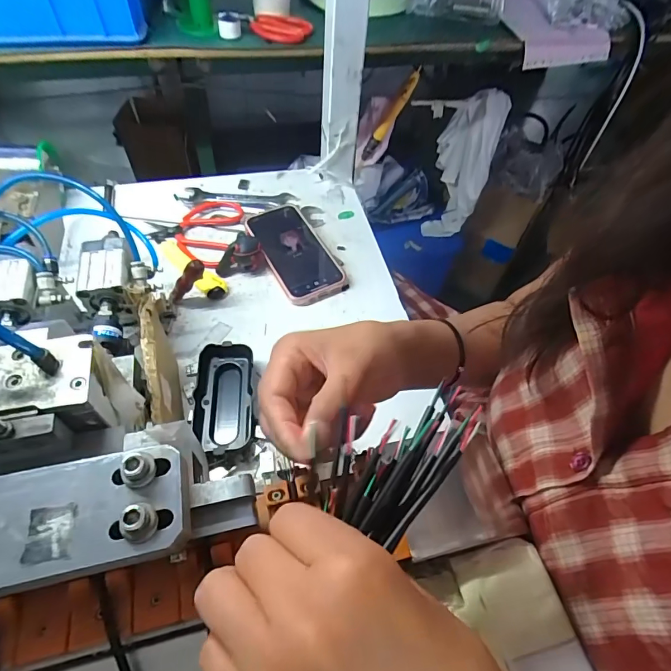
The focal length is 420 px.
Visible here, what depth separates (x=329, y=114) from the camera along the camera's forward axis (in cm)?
53.9

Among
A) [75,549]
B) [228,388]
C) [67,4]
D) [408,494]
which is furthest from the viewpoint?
[67,4]

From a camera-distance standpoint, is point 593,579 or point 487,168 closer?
point 593,579

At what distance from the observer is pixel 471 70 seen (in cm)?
79.1

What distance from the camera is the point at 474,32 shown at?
0.614 m

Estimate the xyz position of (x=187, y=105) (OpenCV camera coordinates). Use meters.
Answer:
(-0.462, -0.720, 1.312)

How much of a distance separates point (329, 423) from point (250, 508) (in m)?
0.057

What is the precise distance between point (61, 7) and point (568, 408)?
0.662 metres

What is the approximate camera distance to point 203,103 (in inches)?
50.09

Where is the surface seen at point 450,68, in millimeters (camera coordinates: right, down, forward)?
(213, -493, 775)

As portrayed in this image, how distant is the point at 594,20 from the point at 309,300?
2.110 ft

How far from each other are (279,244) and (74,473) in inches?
15.45

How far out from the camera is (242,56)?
556mm

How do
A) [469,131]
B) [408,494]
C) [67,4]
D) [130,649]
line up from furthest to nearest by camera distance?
[469,131] → [67,4] → [130,649] → [408,494]

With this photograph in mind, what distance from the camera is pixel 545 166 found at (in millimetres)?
1083

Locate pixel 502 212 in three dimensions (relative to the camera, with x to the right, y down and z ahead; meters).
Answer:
(0.449, -0.332, 1.131)

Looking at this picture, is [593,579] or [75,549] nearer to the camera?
[75,549]

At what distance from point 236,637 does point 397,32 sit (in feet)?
2.589

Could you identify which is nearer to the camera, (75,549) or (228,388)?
(75,549)

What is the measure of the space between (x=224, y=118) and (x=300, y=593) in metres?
1.520

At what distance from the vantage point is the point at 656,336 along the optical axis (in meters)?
0.202

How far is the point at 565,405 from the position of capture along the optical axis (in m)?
0.256

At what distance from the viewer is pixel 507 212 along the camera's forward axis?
44.48 inches
